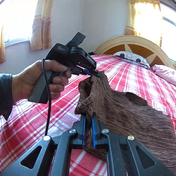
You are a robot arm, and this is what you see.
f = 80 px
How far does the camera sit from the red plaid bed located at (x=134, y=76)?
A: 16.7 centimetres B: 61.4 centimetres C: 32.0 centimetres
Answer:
B
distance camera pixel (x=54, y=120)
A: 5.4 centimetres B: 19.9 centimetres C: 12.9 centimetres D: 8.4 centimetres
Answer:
B
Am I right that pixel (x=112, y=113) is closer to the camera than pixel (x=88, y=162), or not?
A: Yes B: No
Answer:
B
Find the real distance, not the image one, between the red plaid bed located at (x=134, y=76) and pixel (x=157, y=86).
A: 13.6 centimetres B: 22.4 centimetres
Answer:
B
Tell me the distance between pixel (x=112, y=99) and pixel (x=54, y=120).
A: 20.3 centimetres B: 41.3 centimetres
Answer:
A
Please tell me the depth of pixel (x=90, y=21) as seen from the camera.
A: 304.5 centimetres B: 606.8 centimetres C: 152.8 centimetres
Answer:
C
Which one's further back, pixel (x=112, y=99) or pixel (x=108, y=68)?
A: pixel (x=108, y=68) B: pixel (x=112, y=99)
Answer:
A
